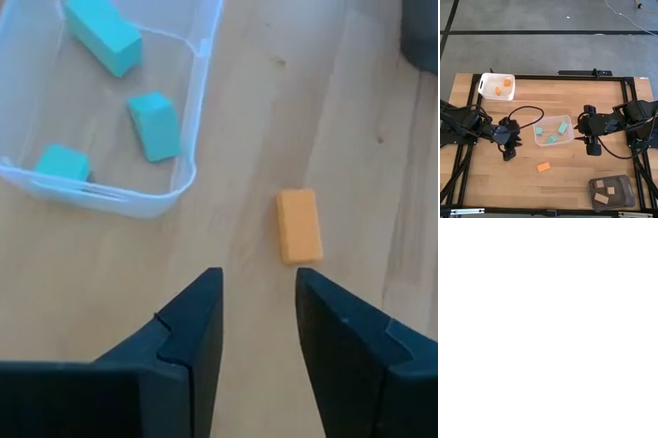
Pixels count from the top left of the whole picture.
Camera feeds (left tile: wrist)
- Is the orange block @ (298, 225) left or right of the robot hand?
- Hmm, right.
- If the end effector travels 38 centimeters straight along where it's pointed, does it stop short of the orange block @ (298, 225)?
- nope
